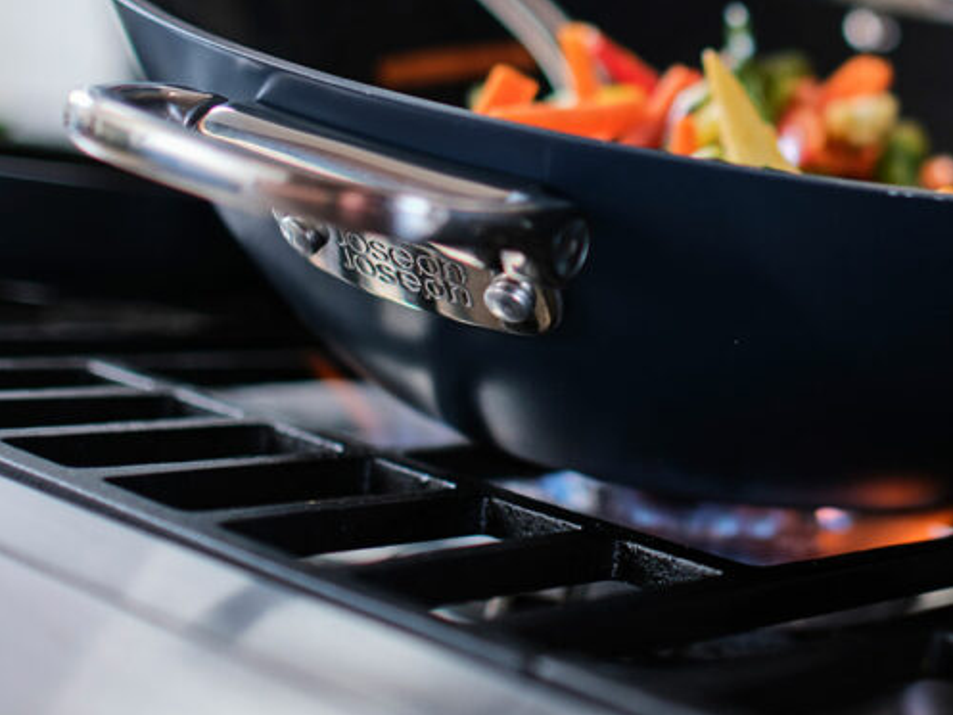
1. What distance is the yellow vegetable slice from the camera at?
Around 0.646 m.
2. How far from the camera would you say point (854, 204) is?
That's 0.548 m.
3. If I'm looking through this camera, how far away is point (823, 369)?
I'd estimate 0.574 m.
4. From the camera, how far is the wok located at (721, 253)?
The camera is 0.558 m from the wok located at (721, 253).
5. What distance is there between point (854, 204) and the wok located at (721, 253)?
It comes to 0.031 m.
